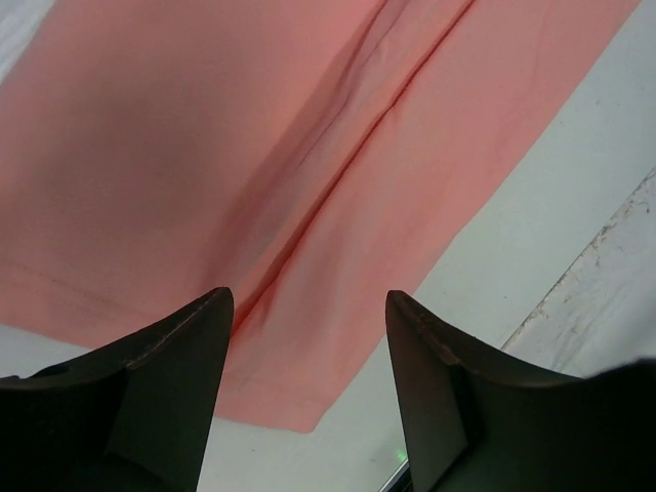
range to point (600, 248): 34 cm
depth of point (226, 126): 18 cm
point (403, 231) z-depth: 24 cm
